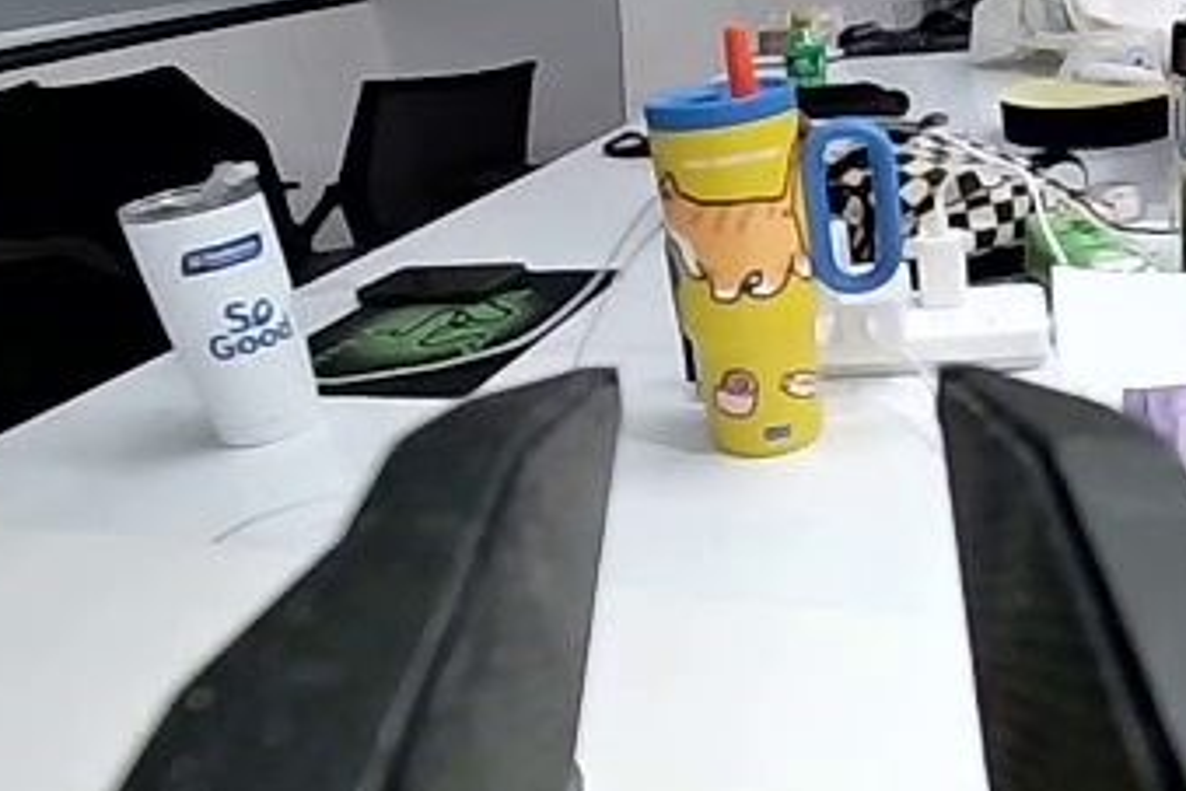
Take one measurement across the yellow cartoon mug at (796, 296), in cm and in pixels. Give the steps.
Physical size ≈ 20.5 cm
Endpoints: (760, 81), (819, 430)
Size in the image = √((819 - 760)² + (430 - 81)²) = 354 px
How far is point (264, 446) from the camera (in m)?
0.737
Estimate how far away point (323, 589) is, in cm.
6.5
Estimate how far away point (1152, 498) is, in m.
0.071
